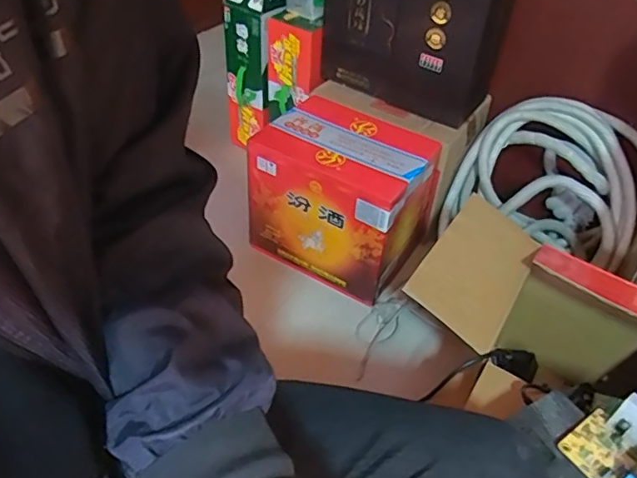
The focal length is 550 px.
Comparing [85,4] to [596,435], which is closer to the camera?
[85,4]

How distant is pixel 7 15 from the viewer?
0.662ft

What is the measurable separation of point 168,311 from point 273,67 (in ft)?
3.482

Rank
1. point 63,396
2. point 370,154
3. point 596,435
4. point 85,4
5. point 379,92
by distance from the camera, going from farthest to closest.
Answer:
point 379,92 > point 370,154 > point 596,435 > point 63,396 > point 85,4

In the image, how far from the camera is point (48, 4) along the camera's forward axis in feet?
0.714

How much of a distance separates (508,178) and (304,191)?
529 millimetres

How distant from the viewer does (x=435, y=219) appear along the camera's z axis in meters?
1.279

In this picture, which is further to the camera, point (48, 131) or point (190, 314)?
point (190, 314)

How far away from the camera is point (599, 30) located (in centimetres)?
106.7

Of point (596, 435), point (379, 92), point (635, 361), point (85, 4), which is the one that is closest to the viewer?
point (85, 4)

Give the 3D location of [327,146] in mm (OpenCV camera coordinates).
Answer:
(19, -182, 1077)

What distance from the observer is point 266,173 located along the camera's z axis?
3.627 ft

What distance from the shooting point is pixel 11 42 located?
20.7 centimetres

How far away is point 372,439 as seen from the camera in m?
0.469

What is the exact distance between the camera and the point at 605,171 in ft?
3.683

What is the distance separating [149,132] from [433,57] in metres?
0.880

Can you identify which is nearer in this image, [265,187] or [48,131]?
[48,131]

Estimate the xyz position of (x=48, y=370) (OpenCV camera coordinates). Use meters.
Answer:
(-0.146, 0.071, 0.310)

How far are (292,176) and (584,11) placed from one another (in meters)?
0.678

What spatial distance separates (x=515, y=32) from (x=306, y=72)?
1.616 feet

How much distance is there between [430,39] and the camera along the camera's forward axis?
1072 millimetres

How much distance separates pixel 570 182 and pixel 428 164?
12.95 inches

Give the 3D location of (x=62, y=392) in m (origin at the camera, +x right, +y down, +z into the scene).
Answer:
(-0.142, 0.085, 0.318)
